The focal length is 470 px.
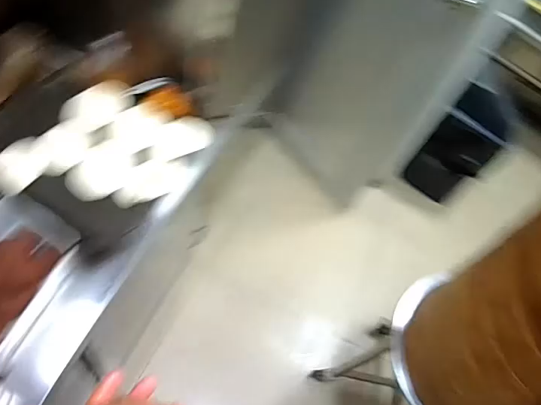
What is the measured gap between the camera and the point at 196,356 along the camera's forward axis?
4.753 ft

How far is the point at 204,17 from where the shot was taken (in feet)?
2.827

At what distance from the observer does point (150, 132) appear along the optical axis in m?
0.867

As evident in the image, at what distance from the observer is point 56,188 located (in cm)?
77.0

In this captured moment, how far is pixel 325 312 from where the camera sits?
1.695 m

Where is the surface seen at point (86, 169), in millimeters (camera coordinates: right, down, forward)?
(-332, -60, 792)

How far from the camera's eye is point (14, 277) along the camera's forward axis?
68.1 centimetres

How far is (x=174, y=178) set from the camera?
2.735 feet

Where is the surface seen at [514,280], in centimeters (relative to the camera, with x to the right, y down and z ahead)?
(45.4, 14.5, 77.0)

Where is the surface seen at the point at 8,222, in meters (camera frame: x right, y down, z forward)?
(-0.465, 0.034, 0.730)

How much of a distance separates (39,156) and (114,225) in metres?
0.199

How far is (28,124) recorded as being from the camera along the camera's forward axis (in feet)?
2.758

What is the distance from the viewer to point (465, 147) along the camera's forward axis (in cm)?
182.0
